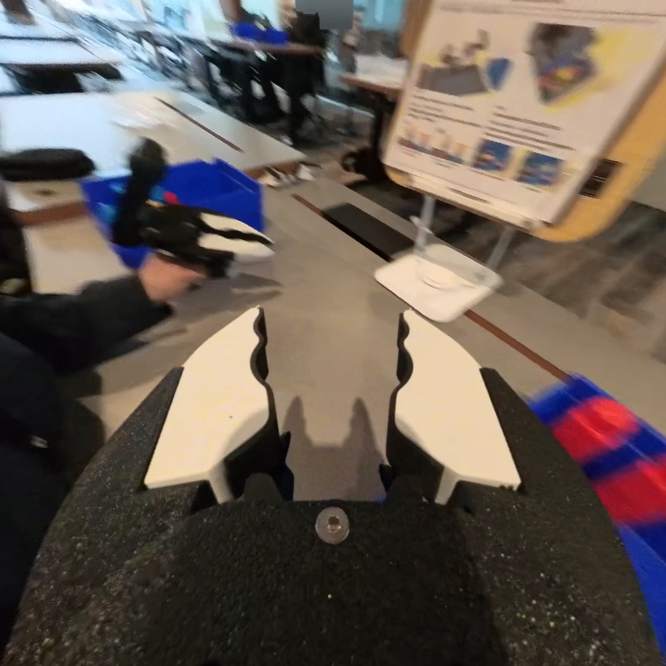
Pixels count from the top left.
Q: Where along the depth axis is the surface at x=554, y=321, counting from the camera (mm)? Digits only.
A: 500
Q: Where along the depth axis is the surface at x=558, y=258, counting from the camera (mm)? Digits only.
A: 1907
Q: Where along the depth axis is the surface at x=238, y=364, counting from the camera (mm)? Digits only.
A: 90
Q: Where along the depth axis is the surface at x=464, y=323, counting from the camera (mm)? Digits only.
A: 485
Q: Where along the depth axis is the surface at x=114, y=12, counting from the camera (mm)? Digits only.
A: 4646
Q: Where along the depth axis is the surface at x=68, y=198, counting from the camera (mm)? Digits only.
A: 638
